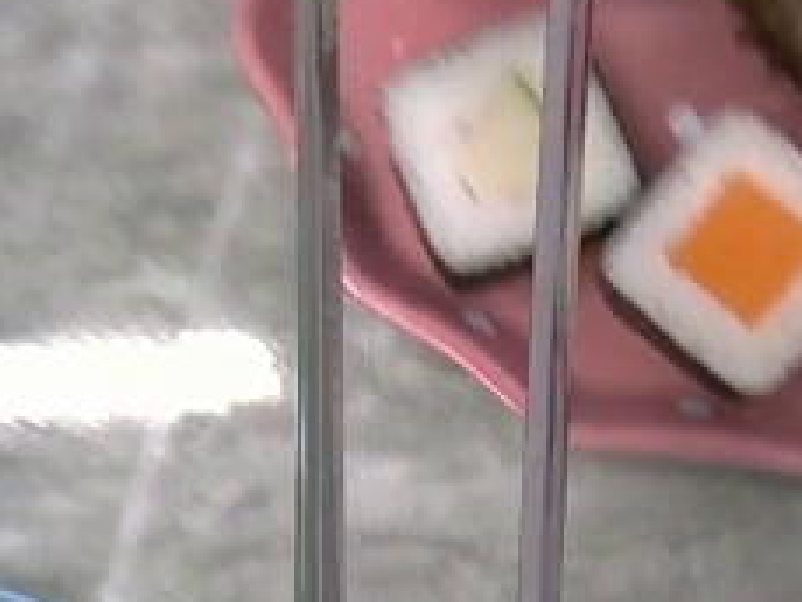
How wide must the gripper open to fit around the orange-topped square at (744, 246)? About 2.1 centimetres
